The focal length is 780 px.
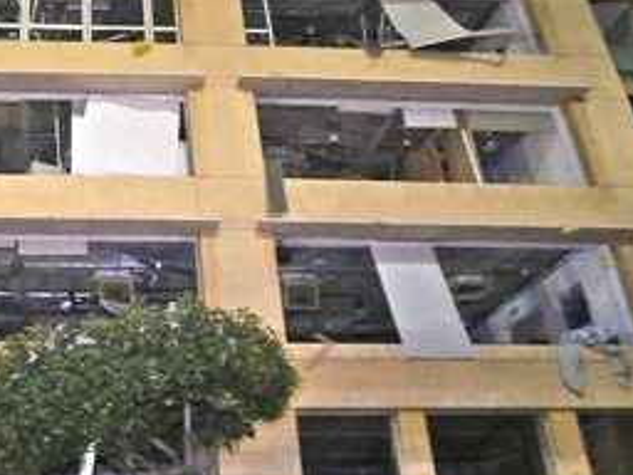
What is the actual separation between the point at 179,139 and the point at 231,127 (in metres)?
1.17

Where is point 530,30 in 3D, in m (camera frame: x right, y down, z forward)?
(4.82, -4.80, 20.33)

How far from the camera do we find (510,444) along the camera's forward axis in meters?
15.6

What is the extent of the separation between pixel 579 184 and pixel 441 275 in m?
3.91

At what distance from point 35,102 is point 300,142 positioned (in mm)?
6123

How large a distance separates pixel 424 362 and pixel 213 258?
4353 millimetres

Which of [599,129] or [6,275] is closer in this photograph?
[6,275]

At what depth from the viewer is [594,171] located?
715 inches

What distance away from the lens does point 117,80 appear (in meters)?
16.4

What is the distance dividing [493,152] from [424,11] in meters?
3.69

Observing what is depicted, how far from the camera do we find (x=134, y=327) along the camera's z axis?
986 centimetres

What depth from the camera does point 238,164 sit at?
16.0 meters

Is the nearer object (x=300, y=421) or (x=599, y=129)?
(x=300, y=421)

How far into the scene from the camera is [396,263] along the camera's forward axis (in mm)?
16469

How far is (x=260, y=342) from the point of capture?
10593 mm

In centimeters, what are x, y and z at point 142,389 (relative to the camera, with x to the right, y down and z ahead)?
(-216, 189, 936)

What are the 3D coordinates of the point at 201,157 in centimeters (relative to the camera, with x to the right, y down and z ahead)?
(-238, -163, 1590)

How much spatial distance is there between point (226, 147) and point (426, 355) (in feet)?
18.6

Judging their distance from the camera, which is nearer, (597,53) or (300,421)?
(300,421)

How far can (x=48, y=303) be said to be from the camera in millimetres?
15352

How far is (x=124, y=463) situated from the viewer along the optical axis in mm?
9804
